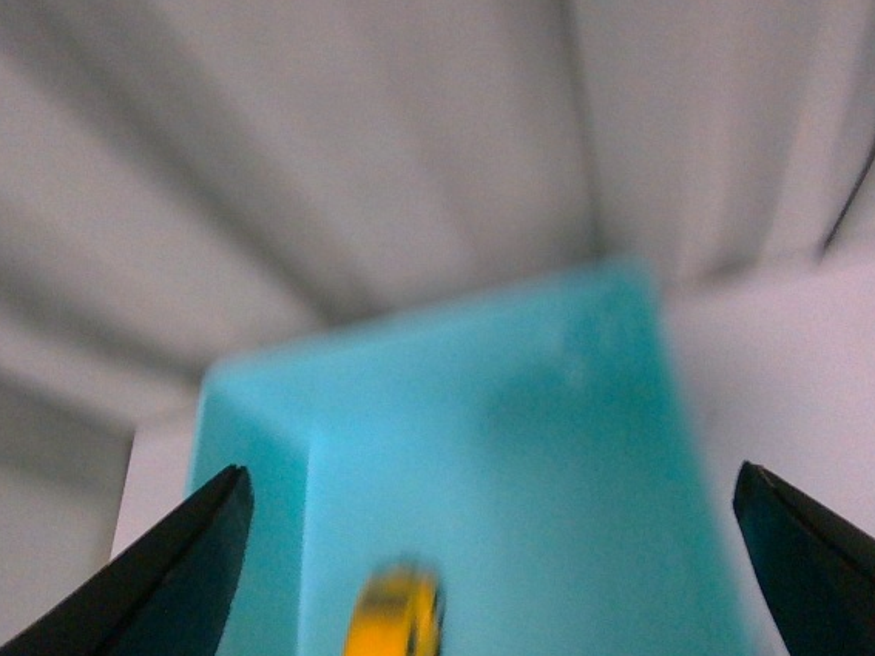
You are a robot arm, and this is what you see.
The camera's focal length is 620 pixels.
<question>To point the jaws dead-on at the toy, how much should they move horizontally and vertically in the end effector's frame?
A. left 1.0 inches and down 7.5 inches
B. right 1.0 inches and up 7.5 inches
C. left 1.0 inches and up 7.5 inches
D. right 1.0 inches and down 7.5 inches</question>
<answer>A. left 1.0 inches and down 7.5 inches</answer>
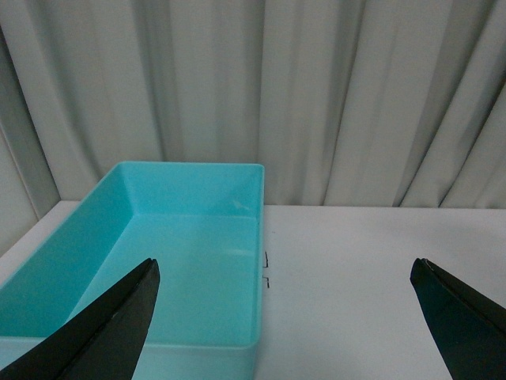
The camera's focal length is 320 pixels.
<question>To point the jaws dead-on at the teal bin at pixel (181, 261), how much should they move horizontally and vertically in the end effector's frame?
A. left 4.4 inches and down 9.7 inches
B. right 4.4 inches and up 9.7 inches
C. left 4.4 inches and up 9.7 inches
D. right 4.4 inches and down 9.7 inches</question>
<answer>A. left 4.4 inches and down 9.7 inches</answer>
